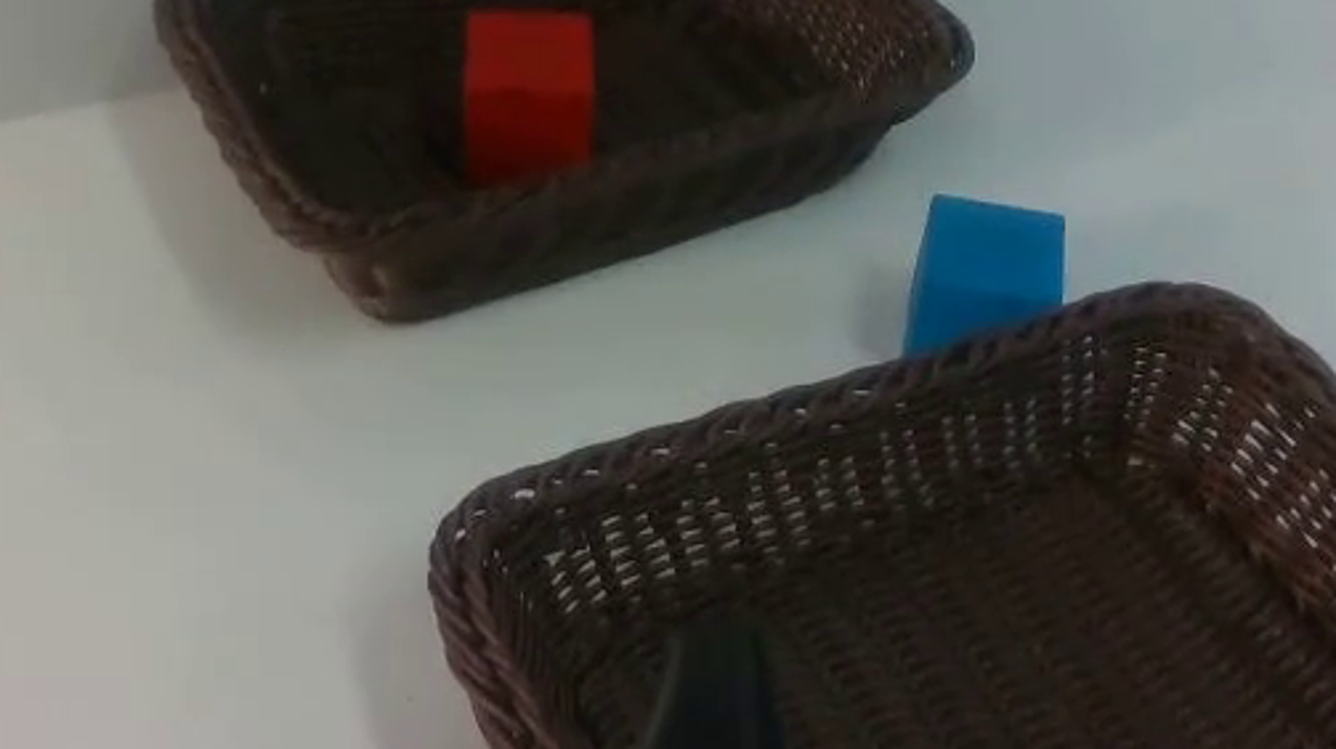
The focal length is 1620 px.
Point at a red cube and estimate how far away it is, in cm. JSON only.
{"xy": [529, 91], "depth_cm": 60.9}
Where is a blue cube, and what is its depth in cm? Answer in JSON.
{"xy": [989, 264], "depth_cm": 58.0}
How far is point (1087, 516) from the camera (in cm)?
54.3
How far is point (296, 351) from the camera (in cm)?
60.0
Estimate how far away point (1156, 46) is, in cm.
77.4
